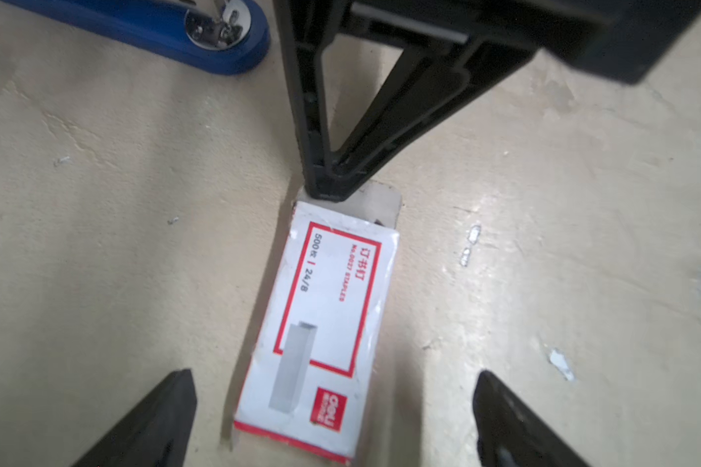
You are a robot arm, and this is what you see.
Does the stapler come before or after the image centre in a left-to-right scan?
before

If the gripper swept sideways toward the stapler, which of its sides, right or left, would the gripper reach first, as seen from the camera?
right

